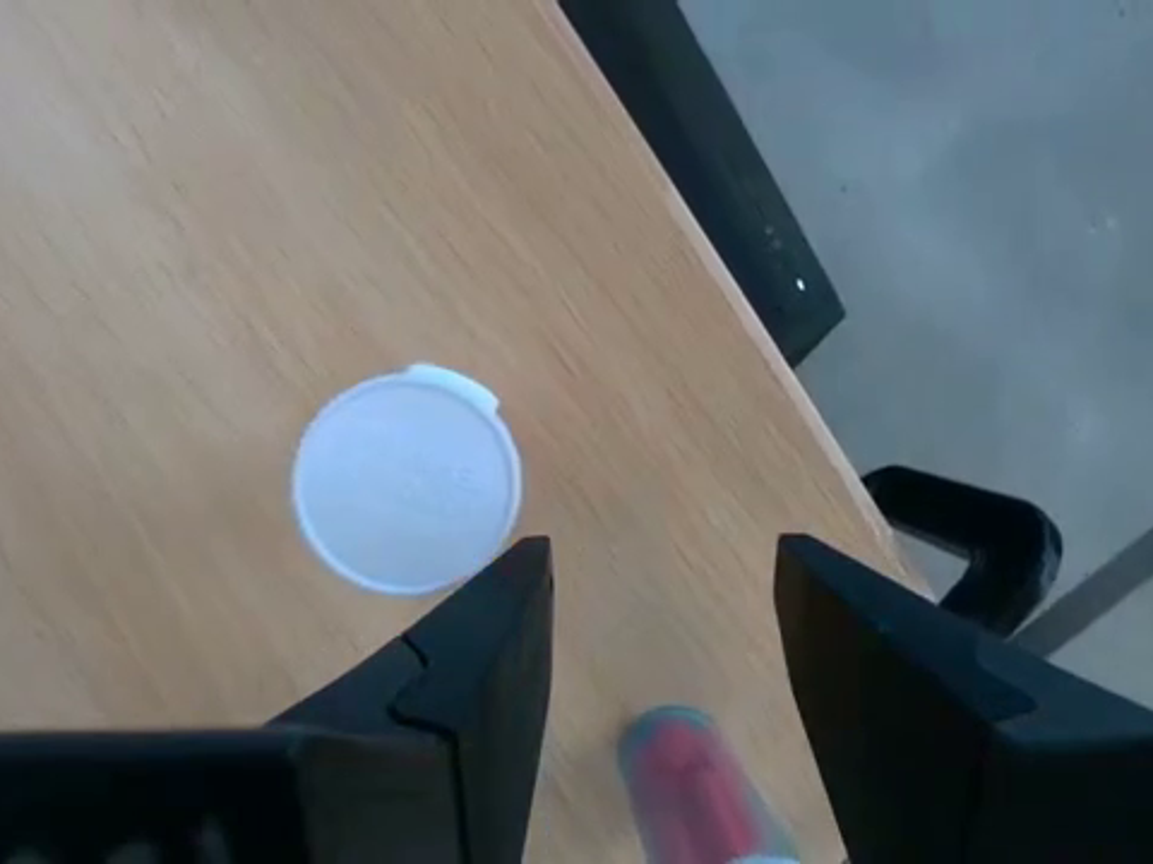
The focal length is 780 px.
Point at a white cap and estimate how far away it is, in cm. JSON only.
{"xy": [404, 488], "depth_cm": 8.8}
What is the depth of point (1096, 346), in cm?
122.9
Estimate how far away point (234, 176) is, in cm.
13.9
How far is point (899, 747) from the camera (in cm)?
7.3
